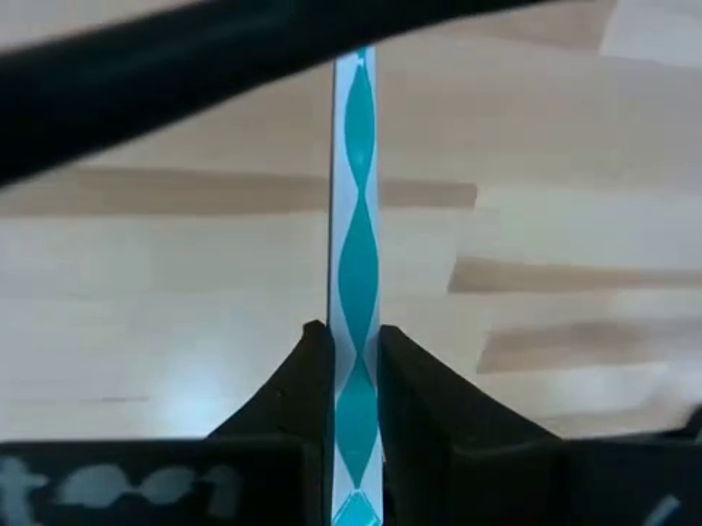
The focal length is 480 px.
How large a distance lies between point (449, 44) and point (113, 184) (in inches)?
4.12

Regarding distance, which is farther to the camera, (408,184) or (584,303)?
(584,303)

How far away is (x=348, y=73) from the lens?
4.12 inches

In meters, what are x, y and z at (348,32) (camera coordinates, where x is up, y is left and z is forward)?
(0.054, 0.001, 0.111)

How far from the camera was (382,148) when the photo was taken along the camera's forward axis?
0.148 meters

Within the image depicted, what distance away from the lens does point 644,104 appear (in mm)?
167

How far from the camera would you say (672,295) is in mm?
224

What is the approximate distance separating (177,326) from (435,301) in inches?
3.80

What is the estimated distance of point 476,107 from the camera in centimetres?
15.0

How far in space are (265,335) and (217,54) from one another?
0.331 feet

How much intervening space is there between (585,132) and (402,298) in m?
0.085

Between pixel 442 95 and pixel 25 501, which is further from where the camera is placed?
pixel 442 95

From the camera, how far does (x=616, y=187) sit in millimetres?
182

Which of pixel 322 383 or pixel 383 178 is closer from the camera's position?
pixel 322 383

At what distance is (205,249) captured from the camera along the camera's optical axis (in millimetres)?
149

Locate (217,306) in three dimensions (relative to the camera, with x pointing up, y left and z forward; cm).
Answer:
(-1.5, 4.6, 16.1)

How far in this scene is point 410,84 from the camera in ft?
0.461

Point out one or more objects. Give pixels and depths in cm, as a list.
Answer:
- teal-and-white handle [354, 219]: 10.0 cm
